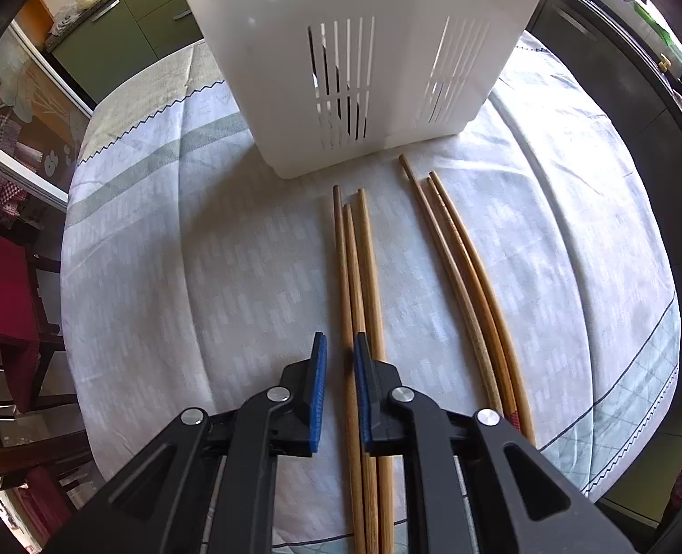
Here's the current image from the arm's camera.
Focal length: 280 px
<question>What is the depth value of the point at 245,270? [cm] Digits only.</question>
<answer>14.3</answer>
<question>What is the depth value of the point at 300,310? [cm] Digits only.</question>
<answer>13.8</answer>
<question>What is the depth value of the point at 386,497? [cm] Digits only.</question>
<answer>11.6</answer>
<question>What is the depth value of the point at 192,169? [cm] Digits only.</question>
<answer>15.6</answer>
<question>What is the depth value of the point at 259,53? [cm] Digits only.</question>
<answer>6.4</answer>
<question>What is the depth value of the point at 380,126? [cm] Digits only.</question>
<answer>12.7</answer>
